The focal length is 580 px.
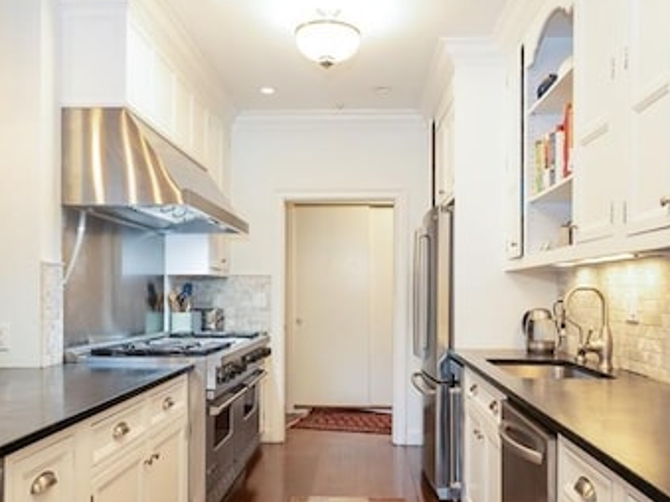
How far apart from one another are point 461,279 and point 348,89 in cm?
178

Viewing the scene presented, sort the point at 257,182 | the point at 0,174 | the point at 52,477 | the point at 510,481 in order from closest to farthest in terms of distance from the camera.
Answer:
the point at 52,477, the point at 510,481, the point at 0,174, the point at 257,182

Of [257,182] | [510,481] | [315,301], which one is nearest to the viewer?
[510,481]

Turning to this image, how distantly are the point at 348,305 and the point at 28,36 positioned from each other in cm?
454

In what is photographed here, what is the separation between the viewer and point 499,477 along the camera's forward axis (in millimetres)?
2235

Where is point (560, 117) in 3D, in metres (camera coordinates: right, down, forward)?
(1.17, -0.68, 3.10)

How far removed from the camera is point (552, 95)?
281 centimetres

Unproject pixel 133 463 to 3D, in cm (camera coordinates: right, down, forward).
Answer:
(-73, 77, 202)

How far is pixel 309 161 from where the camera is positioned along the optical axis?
497cm

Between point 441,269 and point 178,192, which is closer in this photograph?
point 178,192

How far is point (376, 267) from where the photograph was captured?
21.8 feet

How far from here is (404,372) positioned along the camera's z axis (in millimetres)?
4745

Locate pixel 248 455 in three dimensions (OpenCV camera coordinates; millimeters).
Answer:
(-570, 1343, 3679)

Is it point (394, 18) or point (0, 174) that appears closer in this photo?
point (0, 174)

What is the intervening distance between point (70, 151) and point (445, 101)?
2.41 metres

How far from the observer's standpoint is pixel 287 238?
16.8 feet

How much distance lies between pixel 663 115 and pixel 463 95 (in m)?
1.95

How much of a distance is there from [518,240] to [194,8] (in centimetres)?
212

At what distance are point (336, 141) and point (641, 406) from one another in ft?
11.9

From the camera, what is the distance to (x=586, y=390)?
2001 millimetres

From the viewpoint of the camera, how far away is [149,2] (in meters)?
3.02

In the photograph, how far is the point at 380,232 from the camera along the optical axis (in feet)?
21.9

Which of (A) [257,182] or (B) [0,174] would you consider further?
(A) [257,182]
